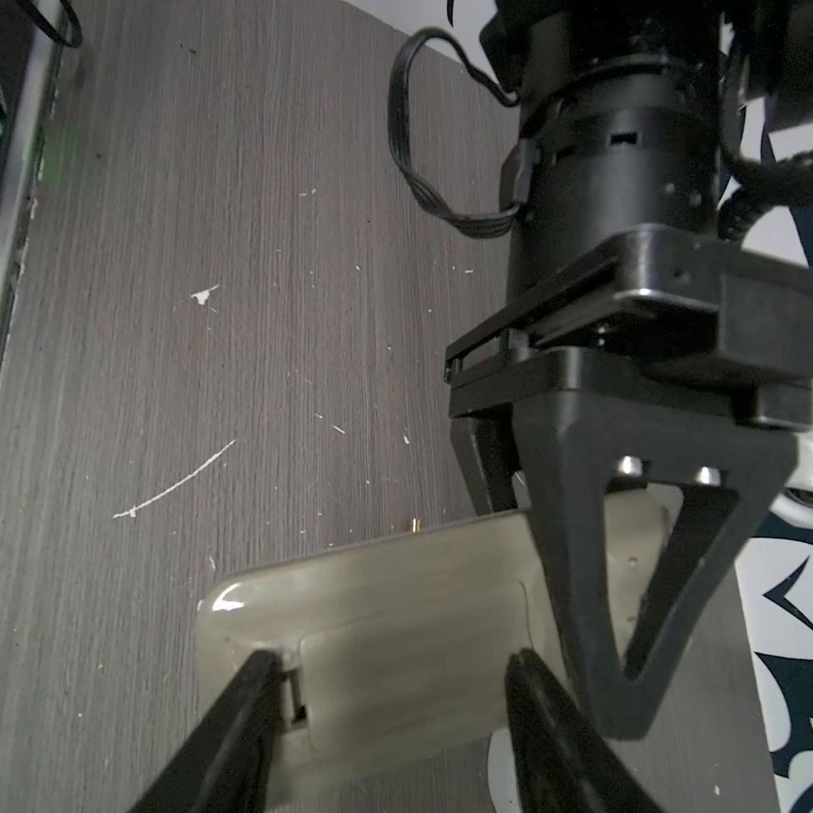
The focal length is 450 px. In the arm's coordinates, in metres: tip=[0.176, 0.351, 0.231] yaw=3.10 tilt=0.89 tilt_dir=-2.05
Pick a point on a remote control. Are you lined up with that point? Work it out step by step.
Remote control: pixel (394, 597)
Going straight down, the gripper lands at: (375, 666)
Offset right in the image ≈ 0.003 m
Offset up in the image ≈ 0.013 m
Image right, in the arm's axes = (cos(yaw), sin(yaw)) = (cos(3.10), sin(3.10)) = (-0.999, 0.042)
Image up, in the arm's axes = (-sin(yaw), cos(yaw)) = (-0.042, -0.999)
Move = offset right * image right + offset up * image up = 0.003 * (-0.999, 0.042) + 0.013 * (-0.042, -0.999) = (-0.004, -0.013) m
Goal = tip + move = (0.176, 0.351) + (-0.004, -0.013) = (0.172, 0.338) m
Distance to move = sqrt((-0.004)^2 + (-0.013)^2) = 0.014 m
Lined up (within 0.02 m)? 0.014 < 0.02, so yes
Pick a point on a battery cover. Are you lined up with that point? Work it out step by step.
Battery cover: pixel (408, 654)
Going straight down, the gripper lands at: (375, 666)
Offset right in the image ≈ 0.007 m
Offset up in the image ≈ 0.001 m
Image right, in the arm's axes = (cos(yaw), sin(yaw)) = (cos(3.10), sin(3.10)) = (-0.999, 0.042)
Image up, in the arm's axes = (-sin(yaw), cos(yaw)) = (-0.042, -0.999)
Move = offset right * image right + offset up * image up = 0.007 * (-0.999, 0.042) + 0.001 * (-0.042, -0.999) = (-0.007, -0.001) m
Goal = tip + move = (0.176, 0.351) + (-0.007, -0.001) = (0.169, 0.350) m
Distance to move = sqrt((-0.007)^2 + (-0.001)^2) = 0.007 m
Lined up (within 0.02 m)? 0.007 < 0.02, so yes
